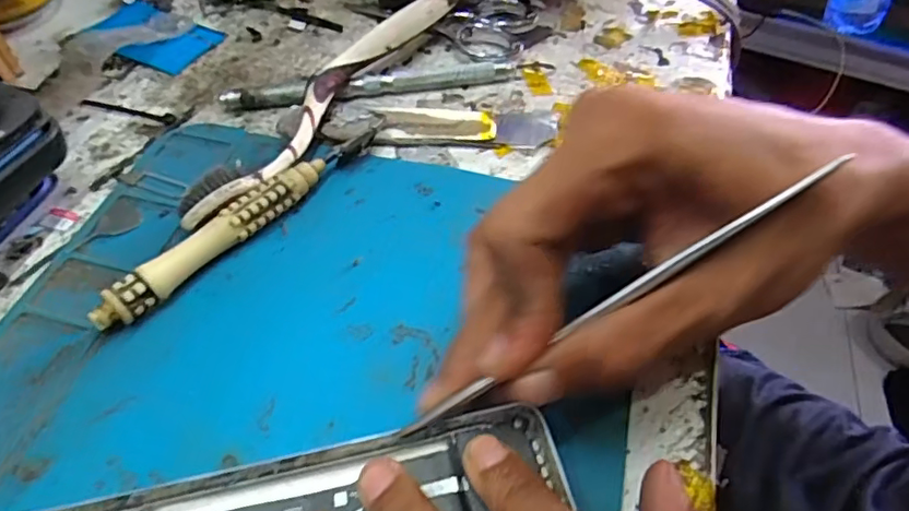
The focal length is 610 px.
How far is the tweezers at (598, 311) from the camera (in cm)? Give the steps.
Edges: (399, 435), (853, 155)
Physical size across the view ≈ 13.7 cm
Apparent size = √((853 - 399)² + (435 - 155)²) = 533 px
Depth = focal length · physical size / apparent size = 610 · 13.7 / 533 = 15.7 cm
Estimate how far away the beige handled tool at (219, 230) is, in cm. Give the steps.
Edges: (93, 324), (381, 122)
Physical size across the view ≈ 12.6 cm
Apparent size = √((381 - 93)² + (324 - 122)²) = 352 px
Depth = focal length · physical size / apparent size = 610 · 12.6 / 352 = 21.8 cm
